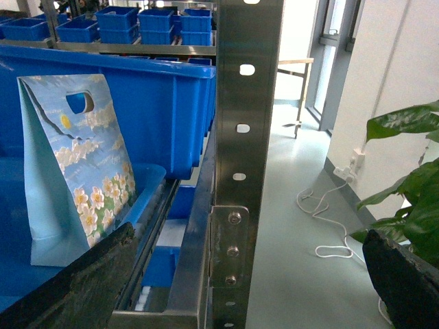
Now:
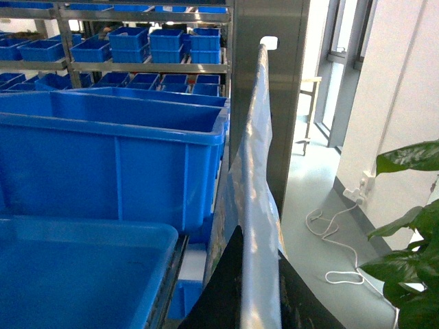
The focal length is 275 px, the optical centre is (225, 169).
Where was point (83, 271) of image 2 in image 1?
hidden
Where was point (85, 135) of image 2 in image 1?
[68, 67]
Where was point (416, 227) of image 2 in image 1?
[404, 191]
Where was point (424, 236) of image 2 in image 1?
[412, 201]
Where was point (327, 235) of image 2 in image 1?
[317, 213]
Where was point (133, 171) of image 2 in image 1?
[119, 107]
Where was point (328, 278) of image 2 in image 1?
[317, 252]
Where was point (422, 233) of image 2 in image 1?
[410, 198]
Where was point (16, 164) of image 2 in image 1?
out of view
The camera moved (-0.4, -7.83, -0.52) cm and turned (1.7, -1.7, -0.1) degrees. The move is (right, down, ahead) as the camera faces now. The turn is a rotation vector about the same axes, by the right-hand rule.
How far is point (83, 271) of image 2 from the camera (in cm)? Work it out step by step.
Same point in image 1: hidden, so can't triangulate
Depth by eye ≈ 35.2 cm
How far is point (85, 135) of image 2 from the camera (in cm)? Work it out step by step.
Same point in image 1: (68, 67)
Lens distortion: small
Corrected for the turn = (68, 67) rotated by (-1.7, 1.7, 0.1) degrees = (80, 77)
Shift in y = 77 − 135 = -58 px
Pixels from centre = 77 − 169 = -92 px
Depth = (focal length × move down − pixels from centre × move ahead) ÷ shift = (275 × (-7.83) − (-92) × (-0.52)) ÷ (-58) = (-2153.25 − 47.84) ÷ (-58) = -2201.09 ÷ (-58) = 37.9 cm
